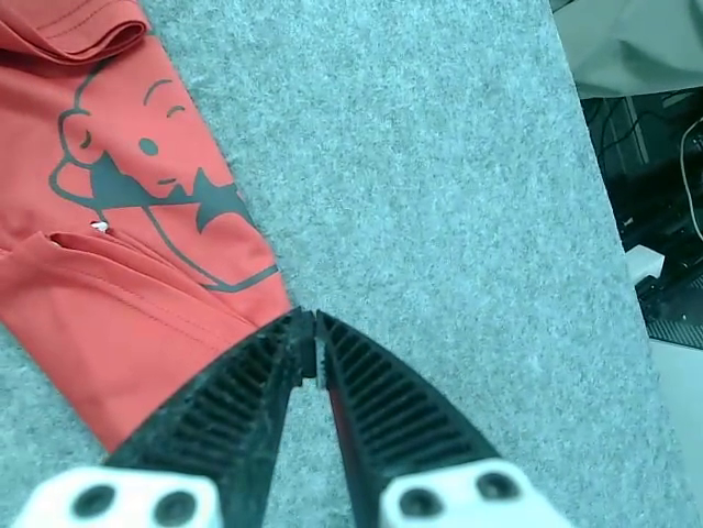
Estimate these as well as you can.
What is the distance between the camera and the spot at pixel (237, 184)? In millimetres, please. 273 millimetres
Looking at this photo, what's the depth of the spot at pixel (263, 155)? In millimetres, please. 278 millimetres
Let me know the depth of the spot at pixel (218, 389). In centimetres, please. 10.2 centimetres
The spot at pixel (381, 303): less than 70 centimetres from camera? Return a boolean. True
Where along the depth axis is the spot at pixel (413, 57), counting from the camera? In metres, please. 0.310 metres
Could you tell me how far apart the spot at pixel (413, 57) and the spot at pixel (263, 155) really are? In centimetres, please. 11.5 centimetres
